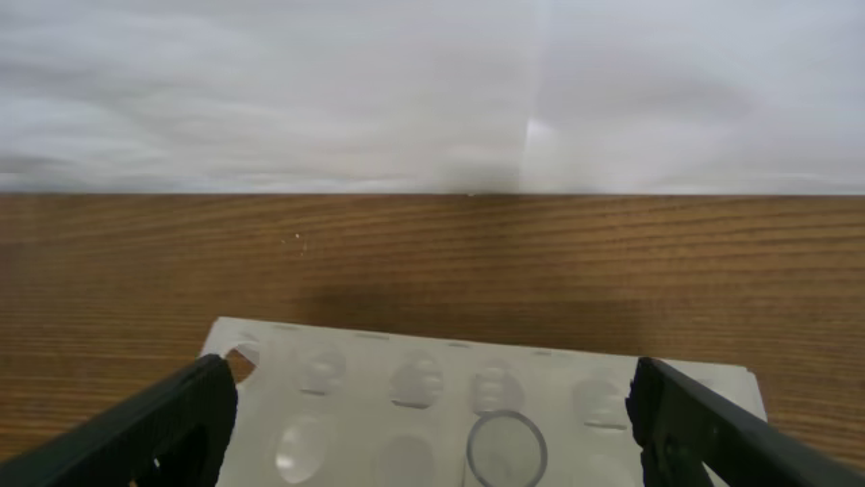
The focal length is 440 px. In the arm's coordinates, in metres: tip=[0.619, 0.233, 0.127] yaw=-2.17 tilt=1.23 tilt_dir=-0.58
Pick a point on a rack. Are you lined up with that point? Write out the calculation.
Rack: at (404, 392)
Spot straight below the gripper: (449, 428)
Error right in the picture ≈ -0.015 m
Error up in the picture ≈ 0.009 m
Picture right, in the arm's axes = (cos(yaw), sin(yaw)) = (cos(-2.17), sin(-2.17)) = (-0.564, -0.826)
Picture up, in the arm's axes = (-sin(yaw), cos(yaw)) = (0.826, -0.564)
Move = error right × picture right + error up × picture up = -0.015 × (-0.564, -0.826) + 0.009 × (0.826, -0.564) = (0.016, 0.007) m
New position = tip + move = (0.619, 0.233) + (0.016, 0.007) = (0.635, 0.240) m
Length of the move = √(0.016² + 0.007²) = 0.017 m
Lined up (within 0.02 m)? 0.017 < 0.02, so yes
